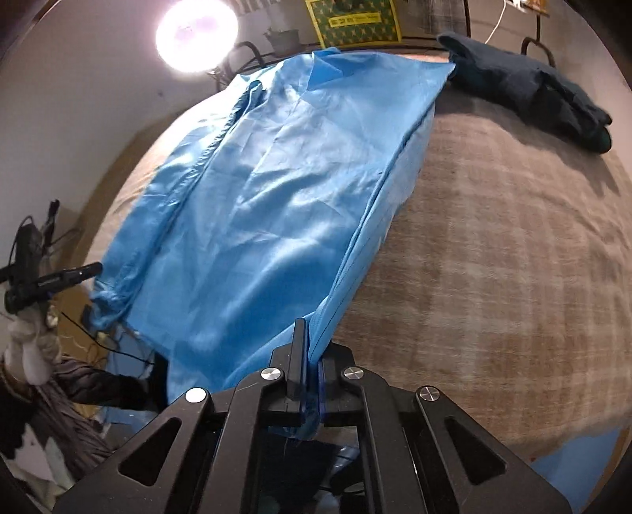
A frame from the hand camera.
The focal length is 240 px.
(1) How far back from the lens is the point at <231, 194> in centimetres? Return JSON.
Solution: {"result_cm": 25.6}
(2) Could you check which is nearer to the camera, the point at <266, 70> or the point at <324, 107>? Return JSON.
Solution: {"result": "point at <324, 107>"}
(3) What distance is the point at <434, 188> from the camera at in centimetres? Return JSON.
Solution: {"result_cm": 19.3}
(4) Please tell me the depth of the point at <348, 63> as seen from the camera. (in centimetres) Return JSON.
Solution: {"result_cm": 31.2}
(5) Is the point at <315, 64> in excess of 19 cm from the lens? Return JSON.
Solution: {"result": true}
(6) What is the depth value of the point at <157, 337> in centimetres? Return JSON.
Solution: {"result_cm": 19.9}
